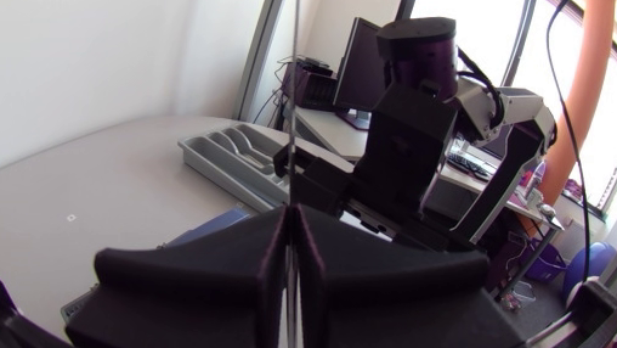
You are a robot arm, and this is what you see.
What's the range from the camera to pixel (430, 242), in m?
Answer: 0.148m
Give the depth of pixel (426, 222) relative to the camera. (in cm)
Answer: 15.7cm
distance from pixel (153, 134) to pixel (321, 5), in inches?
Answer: 73.4in
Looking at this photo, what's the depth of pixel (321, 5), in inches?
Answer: 77.6in
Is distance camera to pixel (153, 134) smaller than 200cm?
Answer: yes
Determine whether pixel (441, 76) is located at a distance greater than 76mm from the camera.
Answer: yes
